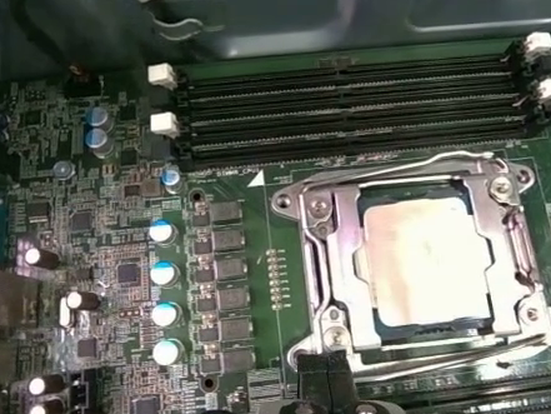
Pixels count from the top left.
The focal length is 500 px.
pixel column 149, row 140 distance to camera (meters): 0.19
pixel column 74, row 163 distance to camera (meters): 0.19
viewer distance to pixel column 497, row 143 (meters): 0.19
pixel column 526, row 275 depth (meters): 0.17
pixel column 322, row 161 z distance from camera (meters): 0.19
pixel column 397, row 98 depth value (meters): 0.19
